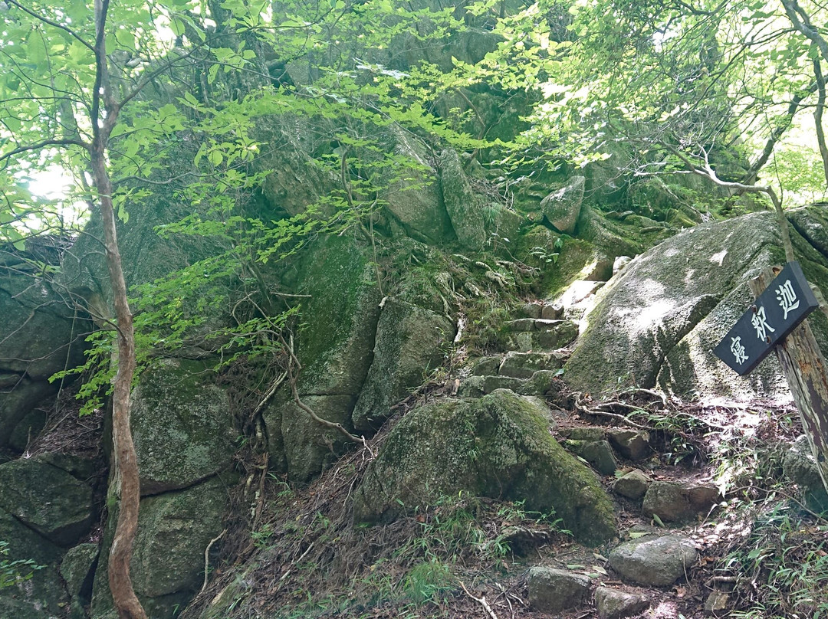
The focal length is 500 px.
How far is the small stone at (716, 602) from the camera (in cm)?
303.9
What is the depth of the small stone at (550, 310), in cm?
689.8
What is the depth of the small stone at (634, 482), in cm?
409.4
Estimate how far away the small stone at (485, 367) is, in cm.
605.1
